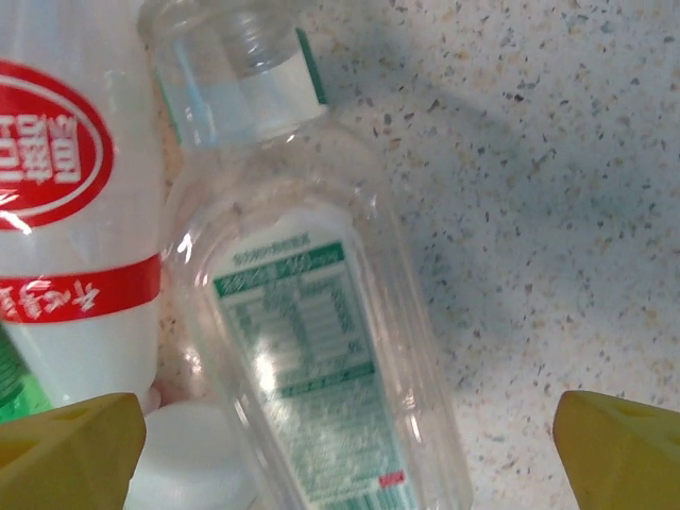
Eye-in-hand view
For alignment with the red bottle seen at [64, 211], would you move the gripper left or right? left
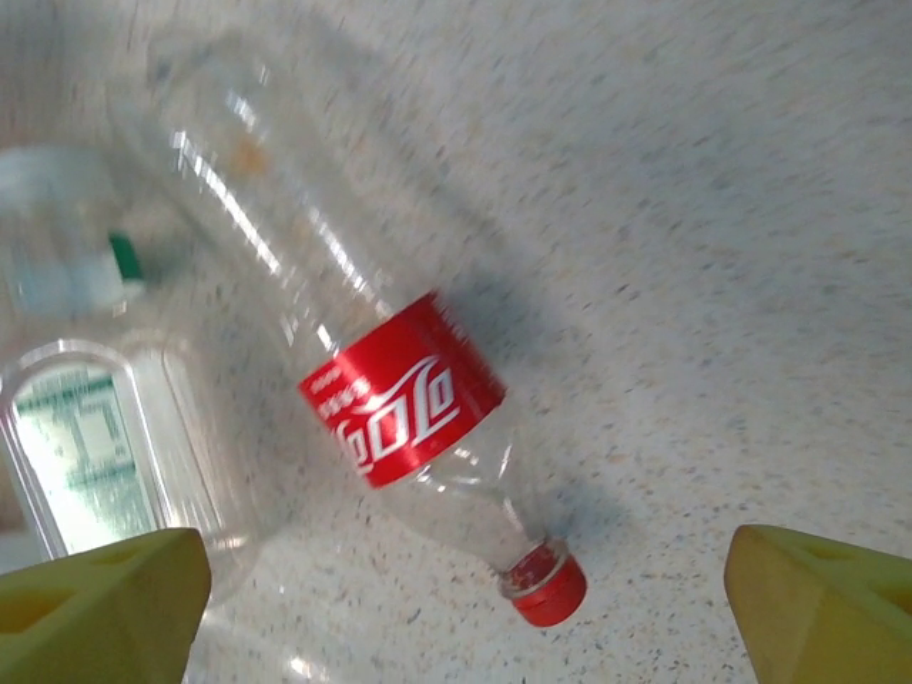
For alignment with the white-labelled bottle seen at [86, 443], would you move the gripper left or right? left
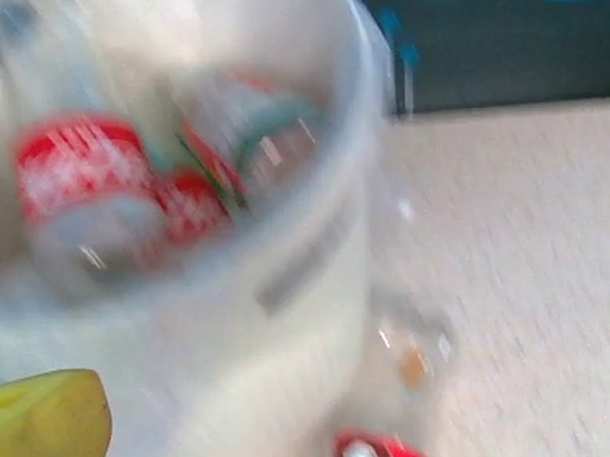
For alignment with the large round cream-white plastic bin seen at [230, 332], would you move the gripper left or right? left
